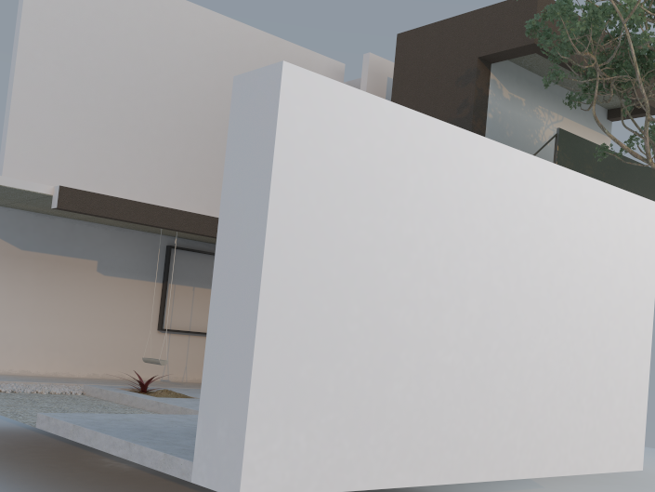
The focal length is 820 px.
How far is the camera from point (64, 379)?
10980 mm

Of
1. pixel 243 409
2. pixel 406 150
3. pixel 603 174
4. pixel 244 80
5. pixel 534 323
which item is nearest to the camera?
pixel 243 409

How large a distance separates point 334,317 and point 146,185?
27.1ft

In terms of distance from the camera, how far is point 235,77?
491 centimetres

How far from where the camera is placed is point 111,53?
12.1 meters

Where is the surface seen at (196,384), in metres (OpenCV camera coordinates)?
(-1.96, 2.08, 12.36)

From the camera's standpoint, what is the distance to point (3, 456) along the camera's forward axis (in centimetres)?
877

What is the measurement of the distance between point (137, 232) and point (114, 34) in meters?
2.83

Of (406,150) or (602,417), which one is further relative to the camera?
(602,417)

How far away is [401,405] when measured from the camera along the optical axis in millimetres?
5055

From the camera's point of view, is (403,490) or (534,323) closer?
(534,323)

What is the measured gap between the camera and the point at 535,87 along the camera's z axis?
501 inches

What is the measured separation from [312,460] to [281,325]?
0.80 metres

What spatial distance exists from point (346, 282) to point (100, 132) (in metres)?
8.12

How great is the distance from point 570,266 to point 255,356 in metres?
2.99

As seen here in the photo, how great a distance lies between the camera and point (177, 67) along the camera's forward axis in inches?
504

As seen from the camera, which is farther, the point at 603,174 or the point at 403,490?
the point at 603,174

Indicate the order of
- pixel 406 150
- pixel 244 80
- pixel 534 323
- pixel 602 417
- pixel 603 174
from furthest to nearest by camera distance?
1. pixel 603 174
2. pixel 602 417
3. pixel 534 323
4. pixel 406 150
5. pixel 244 80

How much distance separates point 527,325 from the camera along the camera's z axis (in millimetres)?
5893

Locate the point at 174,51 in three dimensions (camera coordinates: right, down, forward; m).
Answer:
(-2.31, -2.93, 12.78)

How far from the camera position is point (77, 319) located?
1166 centimetres

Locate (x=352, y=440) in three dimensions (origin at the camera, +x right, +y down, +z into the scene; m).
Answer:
(0.15, 1.15, 4.79)

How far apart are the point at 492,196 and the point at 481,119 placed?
6476 millimetres
